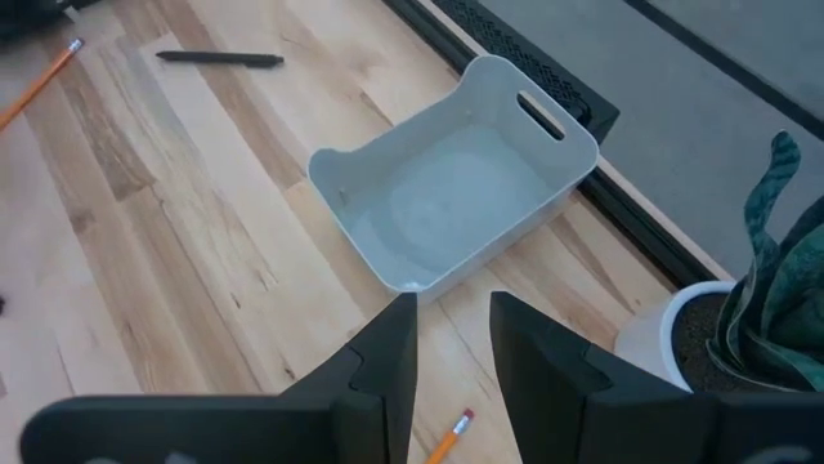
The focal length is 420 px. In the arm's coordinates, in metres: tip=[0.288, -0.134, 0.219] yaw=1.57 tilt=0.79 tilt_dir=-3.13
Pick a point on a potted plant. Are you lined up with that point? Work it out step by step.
Potted plant: pixel (773, 258)
Spot straight below the gripper: (428, 385)
Error right in the image ~ 0.167 m
Error up in the image ~ 0.046 m
Image right, in the arm's axes = (cos(yaw), sin(yaw)) = (cos(1.57), sin(1.57)) = (0.001, 1.000)
Image up, in the arm's axes = (-sin(yaw), cos(yaw)) = (-1.000, 0.001)
Move = error right * image right + error up * image up = 0.167 * (0.001, 1.000) + 0.046 * (-1.000, 0.001) = (-0.046, 0.167) m
Target = tip + move = (0.288, -0.134) + (-0.046, 0.167) = (0.242, 0.033) m
Length of the move = sqrt((-0.046)**2 + 0.167**2) = 0.173 m
Lined up (within 0.02 m)? 0.173 >= 0.02, so no
